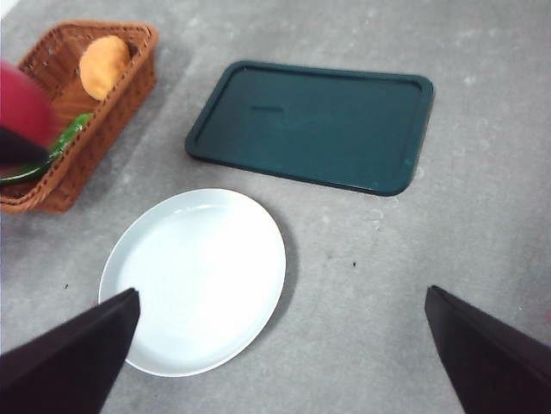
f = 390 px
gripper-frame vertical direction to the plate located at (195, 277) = down
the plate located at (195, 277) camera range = 0.38 metres
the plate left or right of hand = left
